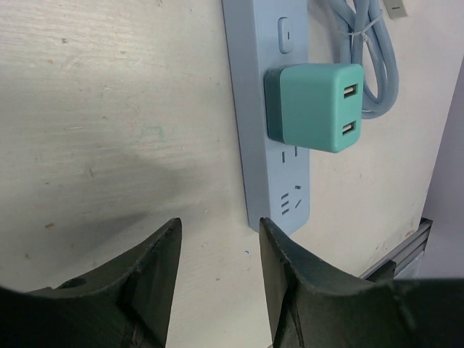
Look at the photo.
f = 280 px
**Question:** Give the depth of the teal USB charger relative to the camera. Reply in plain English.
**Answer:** 13.3 cm or so.

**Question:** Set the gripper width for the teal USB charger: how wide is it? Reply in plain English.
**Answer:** It's about 4.9 cm across.

